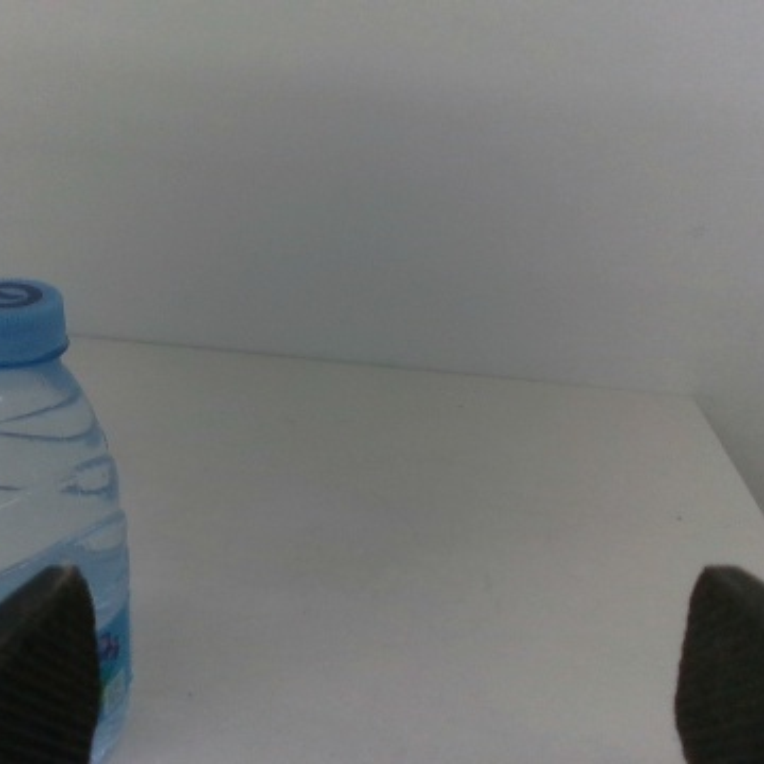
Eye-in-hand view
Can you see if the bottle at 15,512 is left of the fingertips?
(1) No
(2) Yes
2
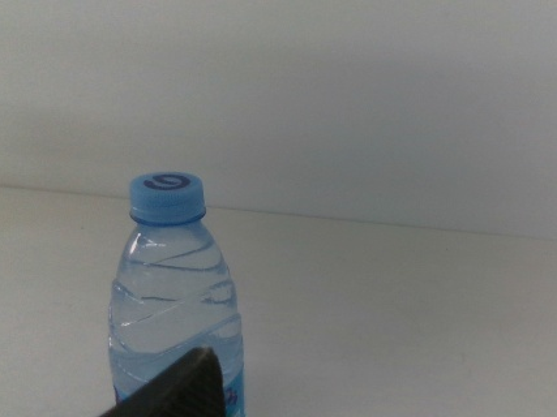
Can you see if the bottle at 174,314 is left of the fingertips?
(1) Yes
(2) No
1
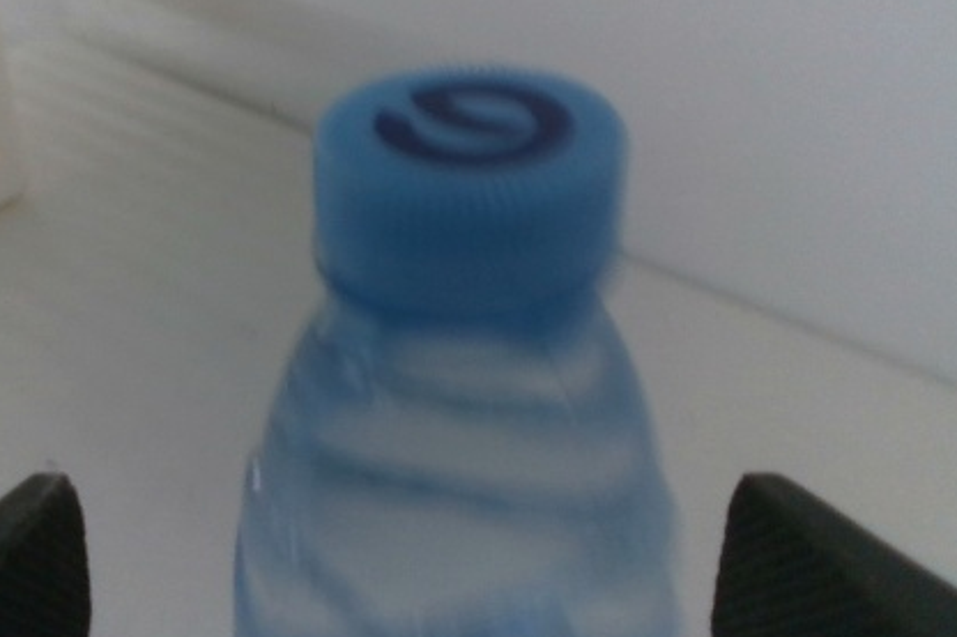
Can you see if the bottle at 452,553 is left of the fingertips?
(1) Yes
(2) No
2
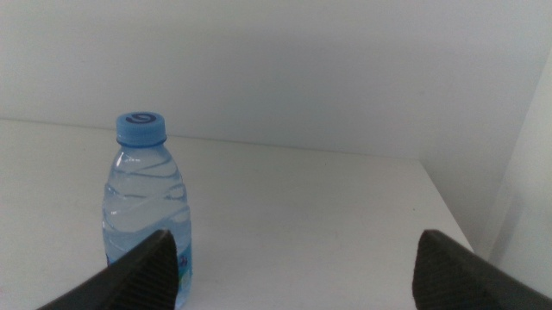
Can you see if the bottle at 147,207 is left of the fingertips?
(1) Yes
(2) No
1
